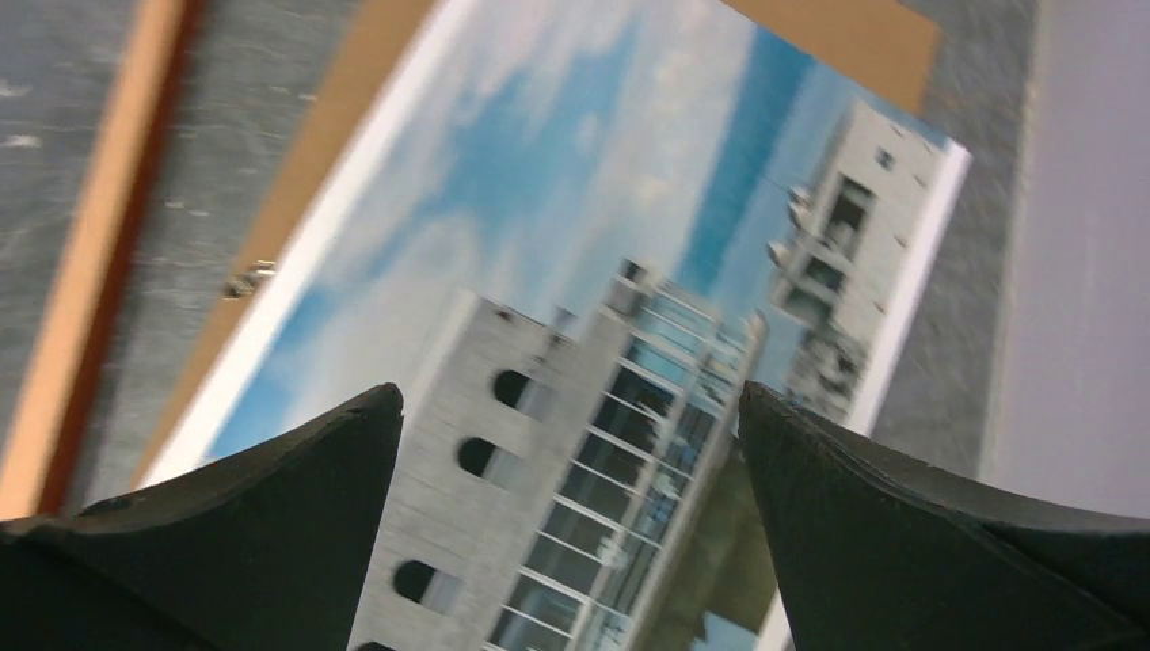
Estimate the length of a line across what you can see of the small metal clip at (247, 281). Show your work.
Actual size ≈ 2.5 cm
Endpoints: (223, 296), (274, 265)
Size in the image = √((274 - 223)² + (296 - 265)²) = 60 px
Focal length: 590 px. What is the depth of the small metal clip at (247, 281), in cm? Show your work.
Depth = focal length × actual size / size in the image = 590 × 2.5 / 60 = 24.6 cm
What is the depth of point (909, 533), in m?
0.074
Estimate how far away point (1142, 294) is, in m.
0.314
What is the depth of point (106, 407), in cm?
24.6
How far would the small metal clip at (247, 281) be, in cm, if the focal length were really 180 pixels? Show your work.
Depth = focal length × actual size / size in the image = 180 × 2.5 / 60 = 7.5 cm
